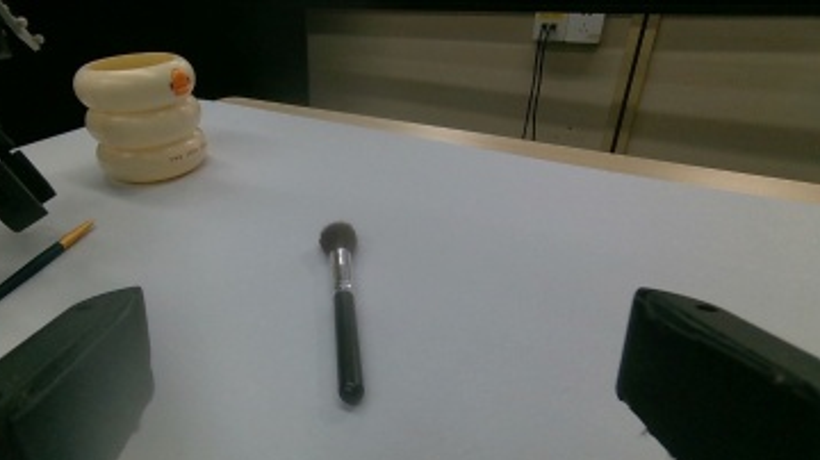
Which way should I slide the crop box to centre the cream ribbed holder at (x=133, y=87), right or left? left
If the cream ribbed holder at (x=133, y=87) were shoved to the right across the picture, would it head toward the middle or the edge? the middle
